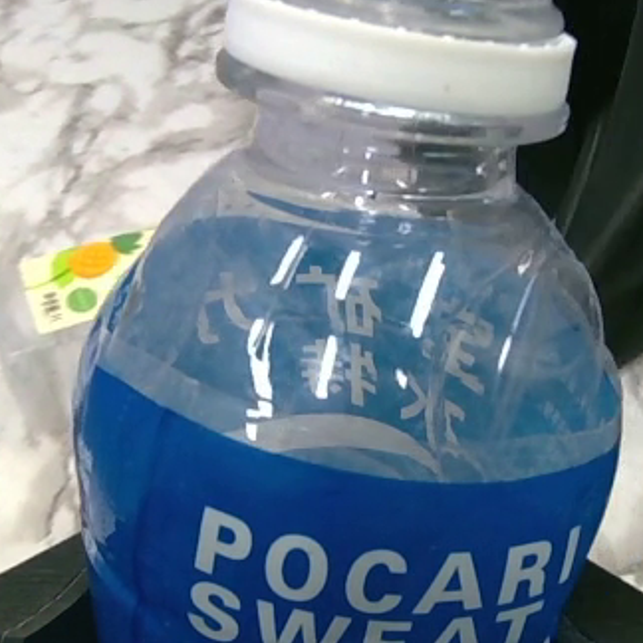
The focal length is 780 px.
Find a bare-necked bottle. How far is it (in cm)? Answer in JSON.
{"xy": [354, 505], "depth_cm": 6.2}
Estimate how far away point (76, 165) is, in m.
0.59
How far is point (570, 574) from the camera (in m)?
0.07
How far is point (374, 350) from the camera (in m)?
0.07
